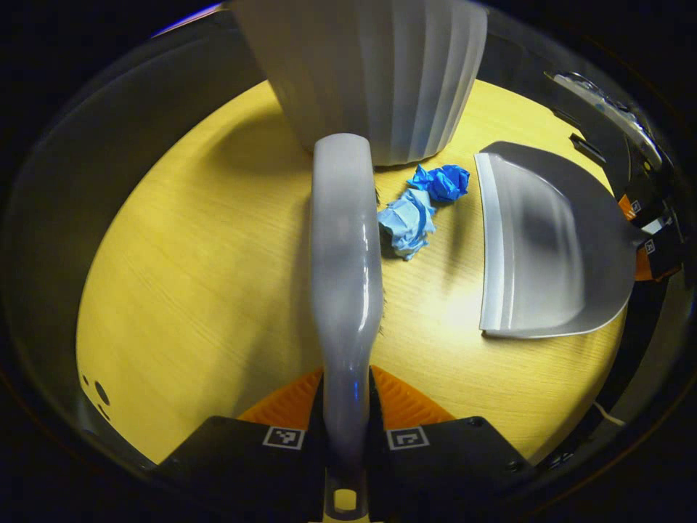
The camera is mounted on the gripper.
(1) Determine whether the broom at (345, 276) is positioned at a distance of less than 6in from the camera. Answer yes or no.
Solution: Yes.
(2) What is the true 3D distance from the broom at (345, 276) to point (156, 321), in inches? Tell me briefly.
Solution: Just about 9.0in.
(3) How far is point (156, 321) from me, looking through this camera, in inches? Answer in a sentence.
Solution: It's about 6.9in away.
(4) depth of point (170, 261) relative to point (379, 141), how much more
In inches, please. Answer in a sentence.
Solution: Point (170, 261) is 1.1in farther back.
(5) Say which is more distant from the camera: point (192, 271) or point (420, 96). Answer in a sentence.
Solution: My answer is point (192, 271).
(6) From where this photo was taken, how far away is point (414, 234), in inches? Answer in a sentence.
Solution: The depth is 6.6in.
